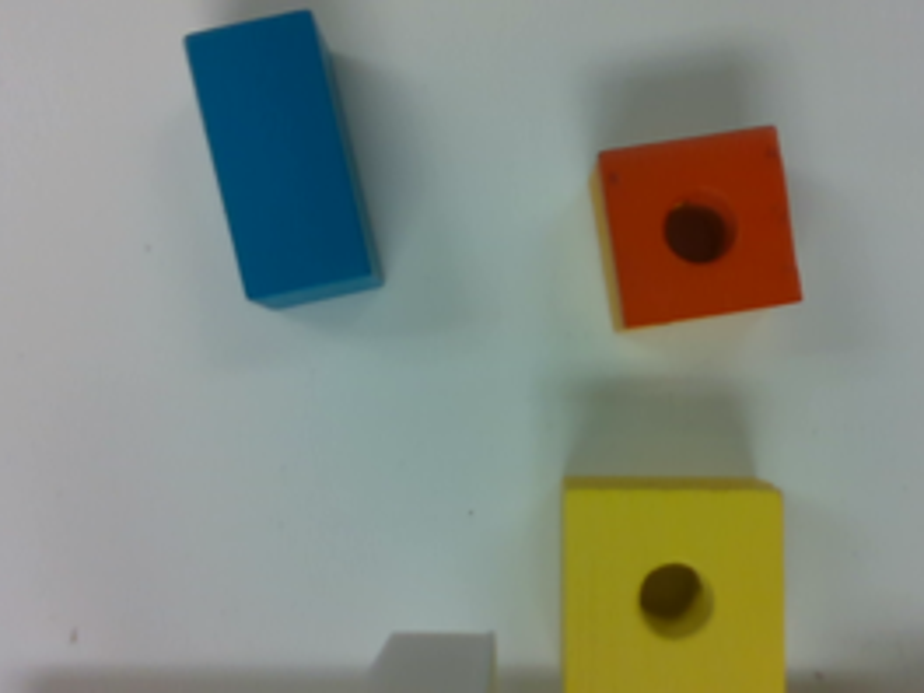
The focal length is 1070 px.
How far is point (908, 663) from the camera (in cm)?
27.3
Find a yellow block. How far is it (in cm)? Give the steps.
Pixel: (673, 558)
Edge pixels: (565, 596), (782, 596)
Size in the image = 782 - 565 = 217 px
Real size ~ 4.9 cm
Depth = focal length * real size / size in the image = 1070 * 4.9 / 217 = 24.2 cm
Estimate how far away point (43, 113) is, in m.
0.266
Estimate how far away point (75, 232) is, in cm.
26.7
